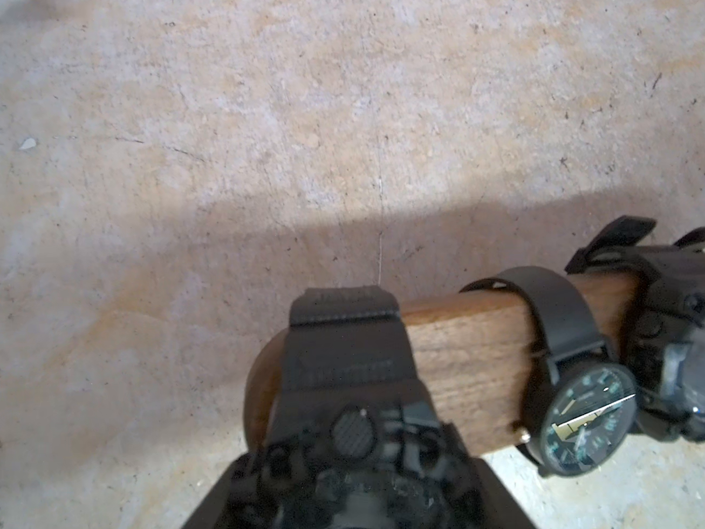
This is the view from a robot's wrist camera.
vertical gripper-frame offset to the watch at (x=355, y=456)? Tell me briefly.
Just 29 millimetres up.

